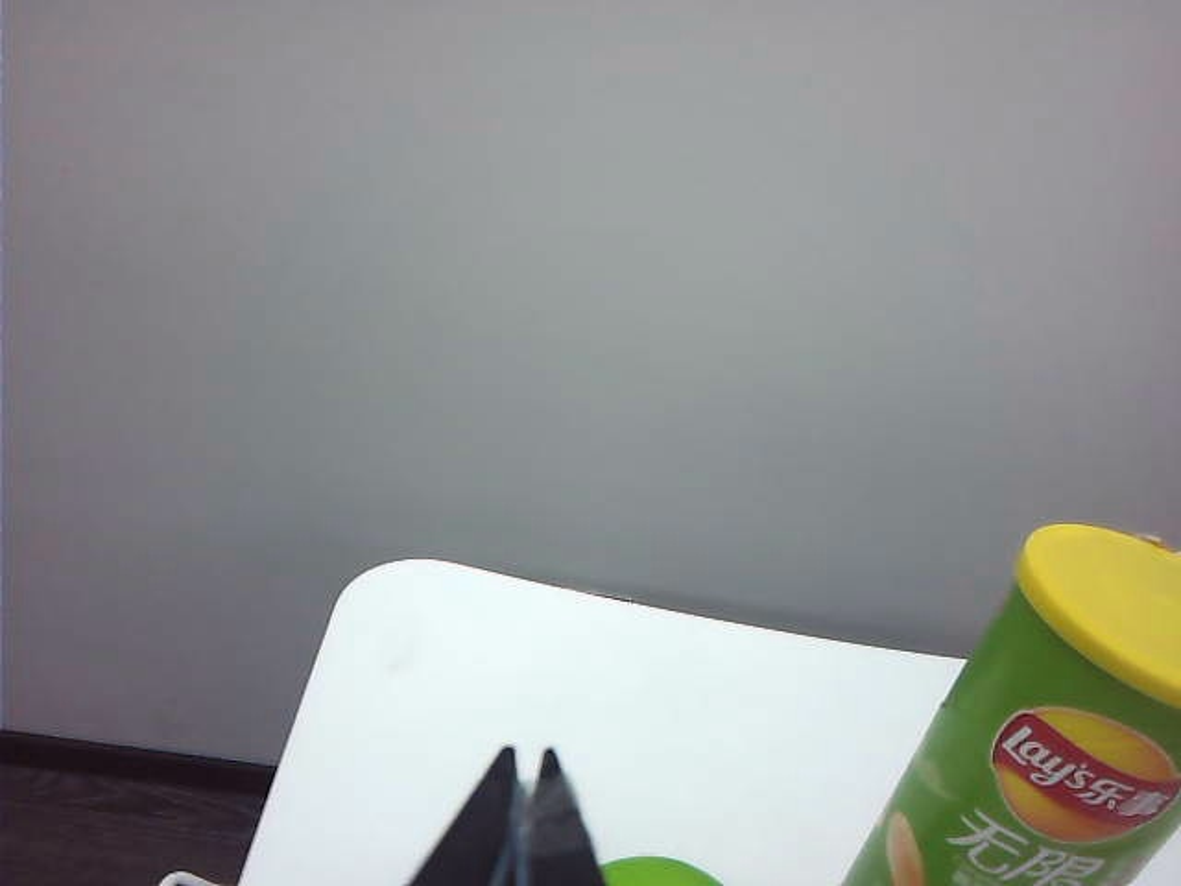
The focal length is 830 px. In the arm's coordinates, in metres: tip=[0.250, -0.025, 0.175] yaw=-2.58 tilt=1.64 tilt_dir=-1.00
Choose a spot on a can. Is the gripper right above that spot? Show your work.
Can: at (1043, 741)
Going straight down, the gripper lands: below the picture
Gap right in the picture ≈ 0.138 m
Gap up in the picture ≈ 0.101 m
Picture right, in the arm's axes = (cos(yaw), sin(yaw)) = (cos(-2.58), sin(-2.58)) = (-0.846, -0.533)
Picture up, in the arm's axes = (-sin(yaw), cos(yaw)) = (0.533, -0.846)
Move = gap right * picture right + gap up * picture up = 0.138 * (-0.846, -0.533) + 0.101 * (0.533, -0.846) = (-0.063, -0.159) m
Target = tip + move = (0.250, -0.025) + (-0.063, -0.159) = (0.187, -0.184) m
Length of the move = sqrt((-0.063)^2 + (-0.159)^2) = 0.171 m
Lined up (within 0.02 m)? 0.171 >= 0.02, so no
